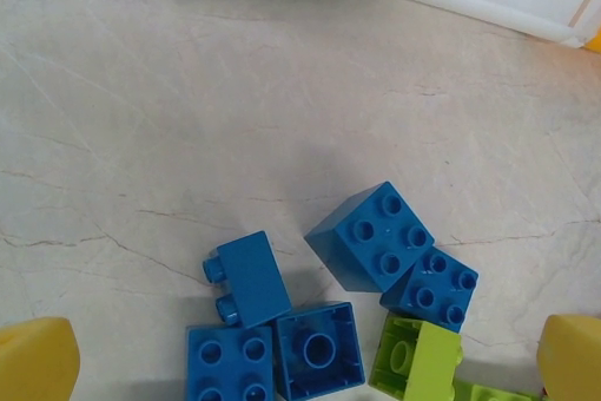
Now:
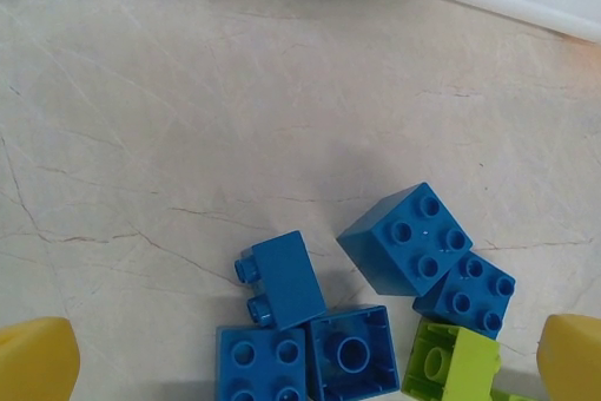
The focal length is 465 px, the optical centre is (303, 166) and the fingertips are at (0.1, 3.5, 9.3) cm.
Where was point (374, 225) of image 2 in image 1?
[337, 224]
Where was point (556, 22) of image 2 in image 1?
[518, 23]
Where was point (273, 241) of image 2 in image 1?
[238, 241]
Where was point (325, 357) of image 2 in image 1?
[293, 354]
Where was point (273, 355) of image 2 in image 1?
[241, 353]
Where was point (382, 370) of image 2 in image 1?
[348, 365]
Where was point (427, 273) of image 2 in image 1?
[389, 269]
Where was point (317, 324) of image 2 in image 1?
[284, 322]
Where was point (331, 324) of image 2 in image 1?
[298, 321]
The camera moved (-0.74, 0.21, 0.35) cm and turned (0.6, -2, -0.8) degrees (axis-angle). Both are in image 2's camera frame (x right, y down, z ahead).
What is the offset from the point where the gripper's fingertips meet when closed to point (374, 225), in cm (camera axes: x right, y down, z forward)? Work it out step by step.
Same point in image 1: (337, 224)
Lens distortion: small
Without the rotation = (337, 224) rotated by (-0.6, 2, 0.8) degrees = (353, 230)
Parallax in x = 353 - 374 = -21 px
Pixels from centre = 353 - 303 = 50 px
Depth = (focal length · move right - pixels from centre · move ahead) / parallax = (465 · (-0.74) - 50 · 0.35) / (-21) = (-344.1 - 17.5) / (-21) = -361.6 / (-21) = 17.2 cm
Right of the camera = (x - centre x) · depth / focal length = (374 - 303) · 17.2 / 465 = 2.6 cm
Down from the camera = (y - centre y) · depth / focal length = (225 - 166) · 17.2 / 465 = 2.2 cm
From the fingertips = (right, down, depth) - fingertips = (2.6, 2.2, 17.2) - (0.1, 3.5, 9.3) = (2.5, -1.3, 7.9) cm
Between the fingers? no
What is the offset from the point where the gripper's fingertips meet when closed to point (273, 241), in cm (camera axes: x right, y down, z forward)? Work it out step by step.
Same point in image 1: (238, 241)
Lens distortion: small
Without the rotation = (238, 241) rotated by (-0.6, 2, 0.8) degrees = (253, 245)
Parallax in x = 253 - 273 = -20 px
Pixels from centre = 253 - 303 = -50 px
Depth = (focal length · move right - pixels from centre · move ahead) / parallax = (465 · (-0.74) - (-50) · 0.35) / (-20) = (-344.1 - (-17.5)) / (-20) = -326.6 / (-20) = 16.3 cm
Right of the camera = (x - centre x) · depth / focal length = (273 - 303) · 16.3 / 465 = -1.1 cm
Down from the camera = (y - centre y) · depth / focal length = (241 - 166) · 16.3 / 465 = 2.6 cm
From the fingertips = (right, down, depth) - fingertips = (-1.1, 2.6, 16.3) - (0.1, 3.5, 9.3) = (-1.2, -0.9, 7.0) cm
Between the fingers? no
